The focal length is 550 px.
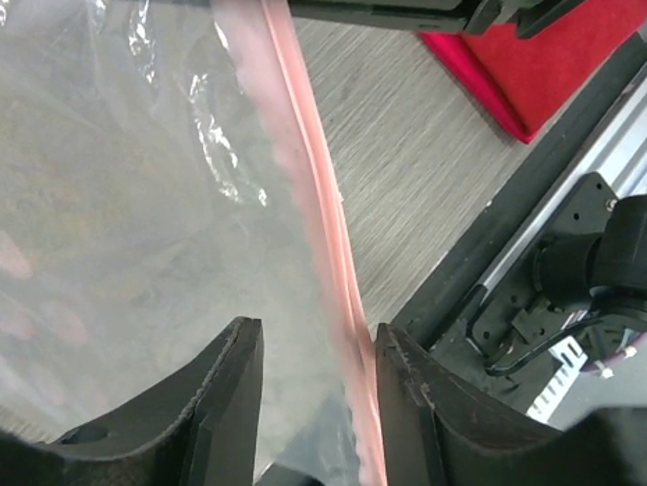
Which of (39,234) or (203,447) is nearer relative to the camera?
(203,447)

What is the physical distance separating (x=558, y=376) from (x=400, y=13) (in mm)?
435

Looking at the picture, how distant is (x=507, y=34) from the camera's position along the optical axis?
0.437m

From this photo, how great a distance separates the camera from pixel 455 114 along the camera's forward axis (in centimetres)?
45.4

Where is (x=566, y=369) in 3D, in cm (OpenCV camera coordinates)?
(21.6, 11.2, 47.5)

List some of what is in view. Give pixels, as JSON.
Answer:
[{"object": "zipper", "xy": [313, 194]}]

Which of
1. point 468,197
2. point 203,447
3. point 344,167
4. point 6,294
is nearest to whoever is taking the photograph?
point 203,447

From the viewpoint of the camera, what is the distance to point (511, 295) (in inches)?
17.78

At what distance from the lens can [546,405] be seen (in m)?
0.464

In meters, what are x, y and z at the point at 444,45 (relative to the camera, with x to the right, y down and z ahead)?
(0.096, -0.156, 0.438)

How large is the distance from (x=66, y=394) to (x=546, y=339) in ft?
1.204

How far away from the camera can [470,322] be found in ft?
1.453

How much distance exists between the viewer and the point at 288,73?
0.391ft

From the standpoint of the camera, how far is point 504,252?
0.465 meters

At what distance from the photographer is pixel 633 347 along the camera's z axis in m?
0.493

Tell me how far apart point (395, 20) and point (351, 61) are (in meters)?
0.317

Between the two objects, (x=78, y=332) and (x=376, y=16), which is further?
(x=78, y=332)

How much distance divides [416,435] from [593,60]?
1.573ft
